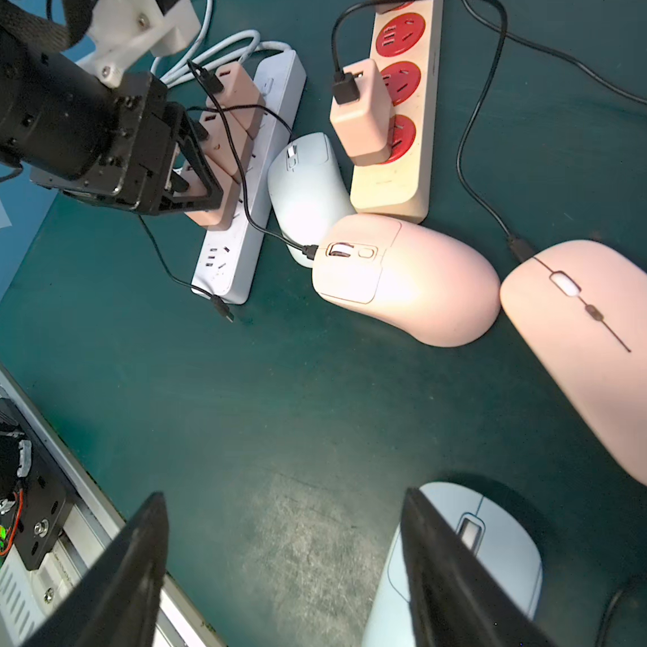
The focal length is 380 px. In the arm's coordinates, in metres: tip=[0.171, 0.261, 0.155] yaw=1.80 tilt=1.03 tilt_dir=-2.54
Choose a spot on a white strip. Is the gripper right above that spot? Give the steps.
White strip: at (233, 260)
Spot straight below the gripper: (413, 519)
Gap right in the picture ≈ -0.109 m
Gap up in the picture ≈ 0.174 m
Picture right, in the arm's axes = (cos(yaw), sin(yaw)) = (cos(1.80), sin(1.80)) = (-0.227, 0.974)
Picture up, in the arm's axes = (-sin(yaw), cos(yaw)) = (-0.974, -0.227)
Move = gap right × picture right + gap up × picture up = -0.109 × (-0.227, 0.974) + 0.174 × (-0.974, -0.227) = (-0.145, -0.146) m
Target = tip + move = (0.171, 0.261) + (-0.145, -0.146) = (0.026, 0.115) m
Distance to move = √((-0.145)² + (-0.146)²) = 0.206 m
Lined up (within 0.02 m)? 0.206 ≥ 0.02, so no
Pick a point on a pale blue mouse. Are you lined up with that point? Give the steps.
Pale blue mouse: at (497, 547)
Spot straight below the gripper: (413, 519)
Gap right in the picture ≈ 0.040 m
Gap up in the picture ≈ -0.009 m
Picture right, in the arm's axes = (cos(yaw), sin(yaw)) = (cos(1.80), sin(1.80)) = (-0.227, 0.974)
Picture up, in the arm's axes = (-sin(yaw), cos(yaw)) = (-0.974, -0.227)
Move = gap right × picture right + gap up × picture up = 0.040 × (-0.227, 0.974) + (-0.009) × (-0.974, -0.227) = (0.000, 0.041) m
Target = tip + move = (0.171, 0.261) + (0.000, 0.041) = (0.171, 0.302) m
Distance to move = √(0.000² + 0.041²) = 0.041 m
Lined up (within 0.02 m)? 0.041 ≥ 0.02, so no
